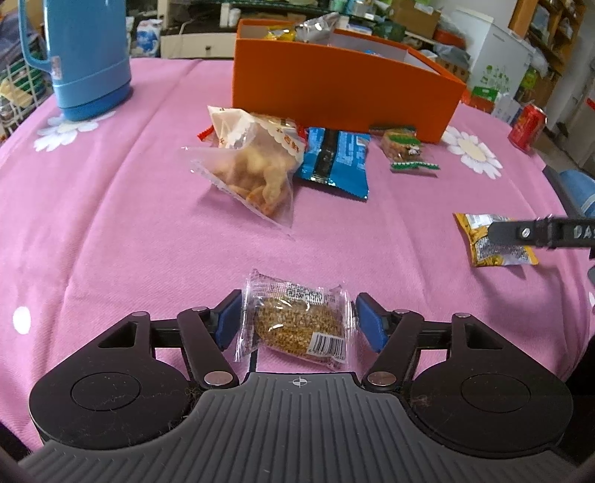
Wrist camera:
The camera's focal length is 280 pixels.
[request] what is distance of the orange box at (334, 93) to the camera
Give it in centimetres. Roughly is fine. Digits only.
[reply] 27
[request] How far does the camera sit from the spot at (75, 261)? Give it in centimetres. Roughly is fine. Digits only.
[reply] 15
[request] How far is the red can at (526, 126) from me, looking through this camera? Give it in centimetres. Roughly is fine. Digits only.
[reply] 43
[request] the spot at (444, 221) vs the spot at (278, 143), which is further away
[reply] spot at (444, 221)
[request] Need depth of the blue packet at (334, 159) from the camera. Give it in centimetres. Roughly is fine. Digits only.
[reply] 24
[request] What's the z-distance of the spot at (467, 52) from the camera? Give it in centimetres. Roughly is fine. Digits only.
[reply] 135
